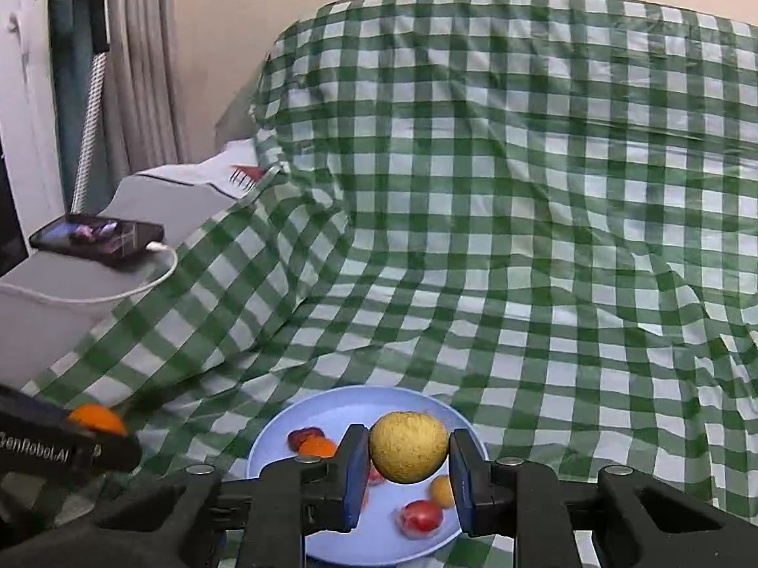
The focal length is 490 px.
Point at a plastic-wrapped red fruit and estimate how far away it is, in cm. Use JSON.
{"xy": [420, 519], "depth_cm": 34.1}
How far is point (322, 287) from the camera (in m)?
0.680
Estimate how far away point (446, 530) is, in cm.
34.2
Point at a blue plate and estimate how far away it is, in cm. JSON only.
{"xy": [376, 543], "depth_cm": 34.4}
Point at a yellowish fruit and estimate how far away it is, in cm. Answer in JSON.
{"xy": [408, 442], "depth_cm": 13.3}
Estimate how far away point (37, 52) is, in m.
0.720
